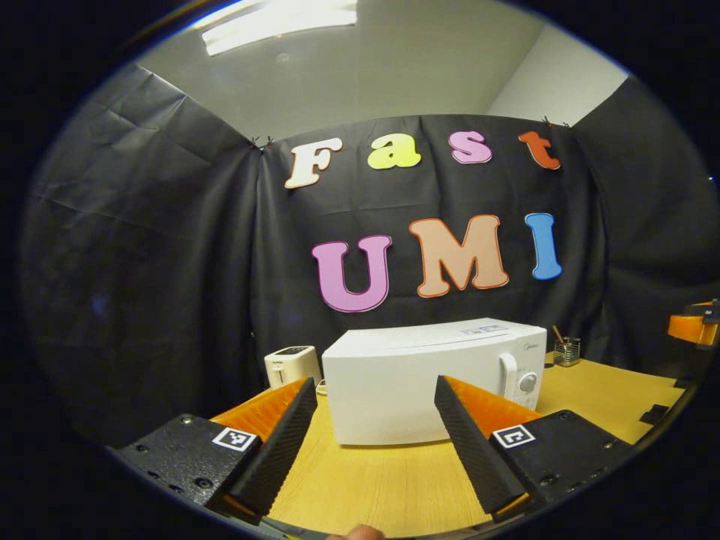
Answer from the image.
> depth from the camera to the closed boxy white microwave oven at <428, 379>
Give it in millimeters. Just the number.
329
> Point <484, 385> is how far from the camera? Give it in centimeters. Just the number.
31.8
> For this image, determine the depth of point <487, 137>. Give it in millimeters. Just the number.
845
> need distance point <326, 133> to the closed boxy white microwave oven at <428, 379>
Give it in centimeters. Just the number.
127.6
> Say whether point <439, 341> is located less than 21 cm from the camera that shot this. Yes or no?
No
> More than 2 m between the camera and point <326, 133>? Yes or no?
No
